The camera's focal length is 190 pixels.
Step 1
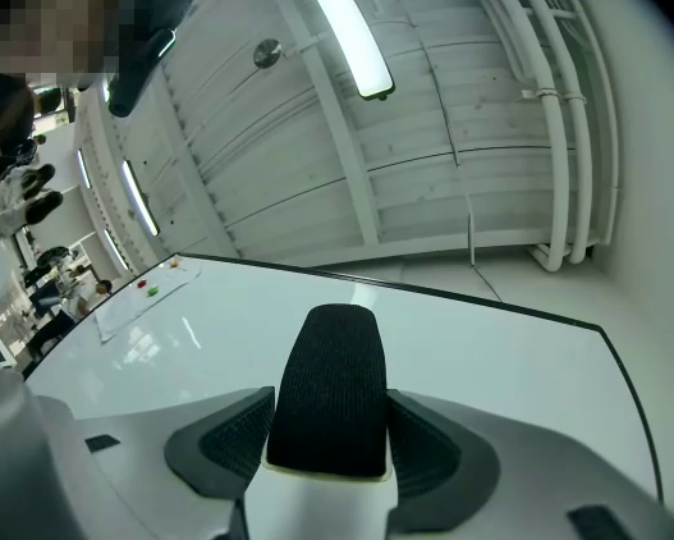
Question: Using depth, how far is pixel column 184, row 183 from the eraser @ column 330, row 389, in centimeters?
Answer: 252.6cm

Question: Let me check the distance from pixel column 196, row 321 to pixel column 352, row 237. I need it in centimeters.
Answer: 145.8cm

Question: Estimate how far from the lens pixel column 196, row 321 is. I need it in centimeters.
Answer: 27.7cm

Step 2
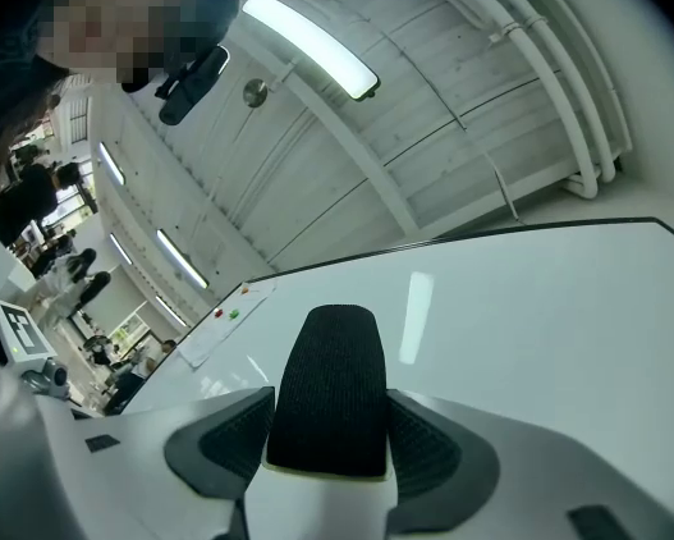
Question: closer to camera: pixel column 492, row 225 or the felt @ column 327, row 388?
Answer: the felt @ column 327, row 388

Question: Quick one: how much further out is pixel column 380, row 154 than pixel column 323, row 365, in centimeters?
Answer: 122.5cm

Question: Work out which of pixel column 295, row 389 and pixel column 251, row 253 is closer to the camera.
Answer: pixel column 295, row 389

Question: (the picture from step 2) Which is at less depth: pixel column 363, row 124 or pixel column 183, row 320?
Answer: pixel column 363, row 124

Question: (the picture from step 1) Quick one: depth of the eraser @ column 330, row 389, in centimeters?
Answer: 9.2cm

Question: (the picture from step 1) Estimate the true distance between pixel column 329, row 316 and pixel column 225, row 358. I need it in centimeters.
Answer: 19.0cm

